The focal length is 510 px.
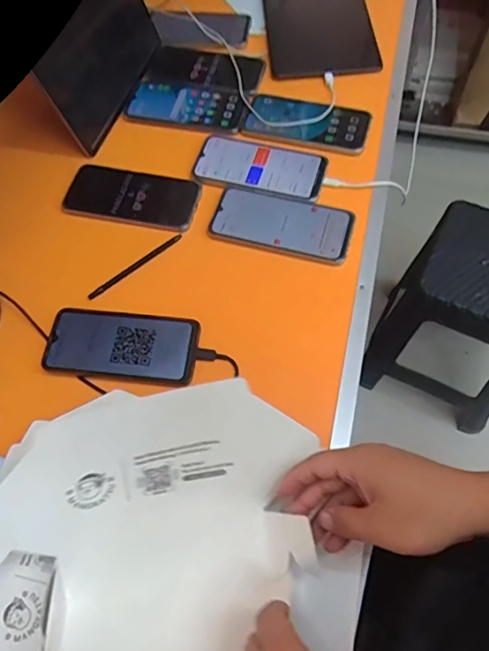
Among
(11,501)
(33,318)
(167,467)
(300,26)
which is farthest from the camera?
(300,26)

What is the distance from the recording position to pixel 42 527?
1.307ft

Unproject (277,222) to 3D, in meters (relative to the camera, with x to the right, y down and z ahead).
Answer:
(0.040, -0.126, 0.618)

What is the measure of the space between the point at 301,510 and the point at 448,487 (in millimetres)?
121

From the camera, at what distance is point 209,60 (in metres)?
0.780

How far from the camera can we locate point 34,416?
1.734ft

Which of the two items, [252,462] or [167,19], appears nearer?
[252,462]

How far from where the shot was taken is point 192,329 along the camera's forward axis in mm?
555

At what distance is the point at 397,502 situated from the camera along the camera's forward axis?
36.1 cm

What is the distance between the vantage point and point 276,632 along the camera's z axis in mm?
327

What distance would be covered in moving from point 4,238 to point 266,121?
0.377 m

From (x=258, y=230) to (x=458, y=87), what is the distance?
1466 mm

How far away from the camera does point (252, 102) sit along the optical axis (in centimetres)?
72.3

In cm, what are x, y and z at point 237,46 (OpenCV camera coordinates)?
(-1.0, -43.4, 78.6)

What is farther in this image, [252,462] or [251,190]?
[251,190]

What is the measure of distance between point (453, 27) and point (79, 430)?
1.983 meters

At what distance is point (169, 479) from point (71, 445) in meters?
0.087

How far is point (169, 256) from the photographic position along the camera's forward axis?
24.11 inches

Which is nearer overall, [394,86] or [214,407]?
[214,407]

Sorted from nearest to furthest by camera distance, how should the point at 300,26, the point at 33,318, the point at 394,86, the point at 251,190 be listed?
1. the point at 33,318
2. the point at 251,190
3. the point at 394,86
4. the point at 300,26

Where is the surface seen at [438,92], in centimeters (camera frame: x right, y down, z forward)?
(67.1, -80.9, 175.2)

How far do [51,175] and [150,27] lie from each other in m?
0.299

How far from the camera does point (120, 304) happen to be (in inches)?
23.07
